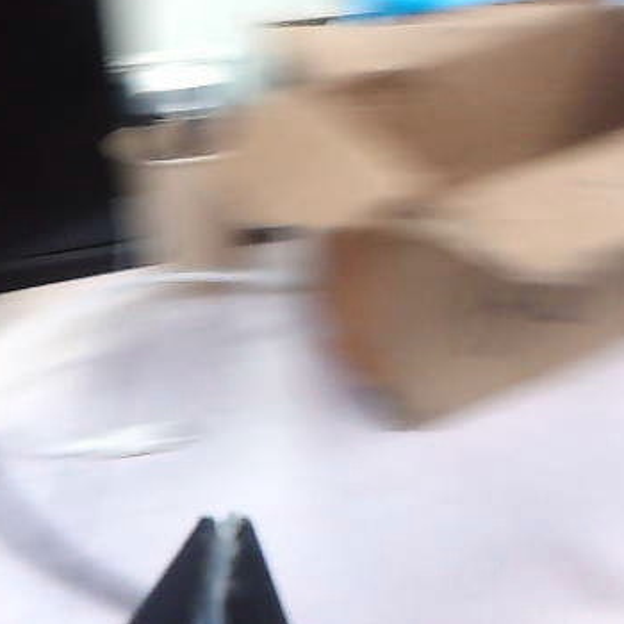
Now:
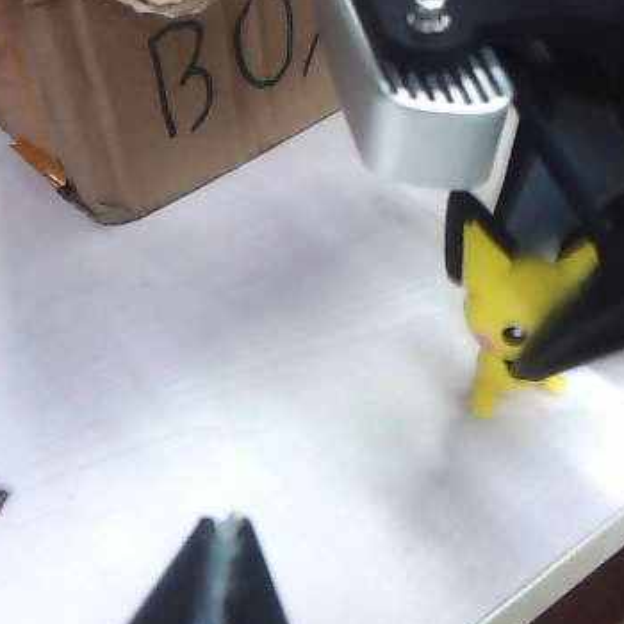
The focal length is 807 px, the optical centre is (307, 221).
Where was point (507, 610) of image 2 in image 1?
out of view
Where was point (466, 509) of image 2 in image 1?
out of view
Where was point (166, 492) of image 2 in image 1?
out of view
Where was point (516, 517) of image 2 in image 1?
out of view
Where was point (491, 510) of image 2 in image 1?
out of view
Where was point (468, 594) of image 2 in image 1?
out of view
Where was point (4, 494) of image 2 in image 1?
out of view
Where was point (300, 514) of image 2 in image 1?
out of view
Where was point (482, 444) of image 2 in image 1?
out of view
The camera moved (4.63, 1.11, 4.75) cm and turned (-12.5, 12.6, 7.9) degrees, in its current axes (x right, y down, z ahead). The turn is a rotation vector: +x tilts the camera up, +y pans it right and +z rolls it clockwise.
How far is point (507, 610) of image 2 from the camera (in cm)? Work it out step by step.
Same point in image 1: out of view, so can't triangulate
Depth ≈ 20.5 cm
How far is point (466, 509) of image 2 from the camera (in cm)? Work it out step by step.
Same point in image 1: out of view, so can't triangulate
Depth ≈ 22.6 cm
